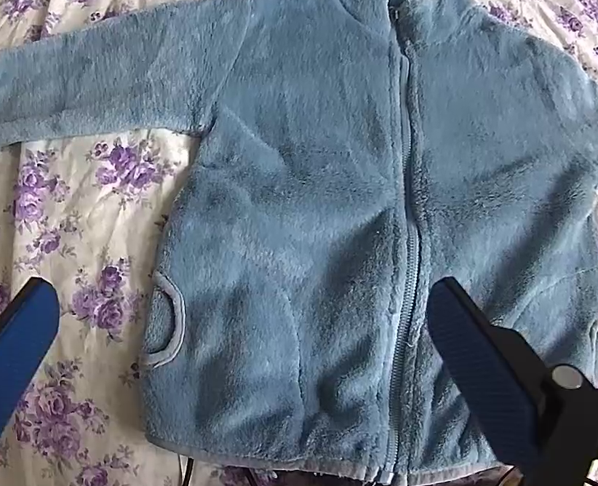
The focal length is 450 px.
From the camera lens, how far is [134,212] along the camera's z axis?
0.30m

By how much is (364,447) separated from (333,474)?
0.077 ft

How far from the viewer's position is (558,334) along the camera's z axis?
285mm

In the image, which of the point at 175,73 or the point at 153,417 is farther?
the point at 175,73

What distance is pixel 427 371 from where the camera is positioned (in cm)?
28.0

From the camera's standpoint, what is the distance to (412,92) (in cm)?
35.8

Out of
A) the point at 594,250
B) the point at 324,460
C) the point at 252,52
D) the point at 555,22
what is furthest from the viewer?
the point at 555,22

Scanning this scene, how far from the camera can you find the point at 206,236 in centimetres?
29.7

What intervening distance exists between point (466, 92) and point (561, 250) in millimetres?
162

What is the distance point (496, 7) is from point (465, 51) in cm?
10.9

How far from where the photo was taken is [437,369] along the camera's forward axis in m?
0.28

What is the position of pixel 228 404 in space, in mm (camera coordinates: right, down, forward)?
(-39, 97, 252)

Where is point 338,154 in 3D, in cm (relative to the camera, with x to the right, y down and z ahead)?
(3.0, -6.6, 33.2)

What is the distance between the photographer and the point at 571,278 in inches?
11.90

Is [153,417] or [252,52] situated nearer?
[153,417]

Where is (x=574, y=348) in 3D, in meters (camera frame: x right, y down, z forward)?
(0.198, 0.084, 0.273)

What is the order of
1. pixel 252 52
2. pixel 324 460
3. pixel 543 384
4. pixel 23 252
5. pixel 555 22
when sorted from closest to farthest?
pixel 543 384 → pixel 324 460 → pixel 23 252 → pixel 252 52 → pixel 555 22

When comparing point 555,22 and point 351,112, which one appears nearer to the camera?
point 351,112

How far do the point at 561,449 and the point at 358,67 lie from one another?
0.35m

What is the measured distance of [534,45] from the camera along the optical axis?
0.38 metres

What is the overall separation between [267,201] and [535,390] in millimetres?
254

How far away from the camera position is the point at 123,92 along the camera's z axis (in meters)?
0.32

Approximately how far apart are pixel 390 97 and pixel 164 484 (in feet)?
1.11
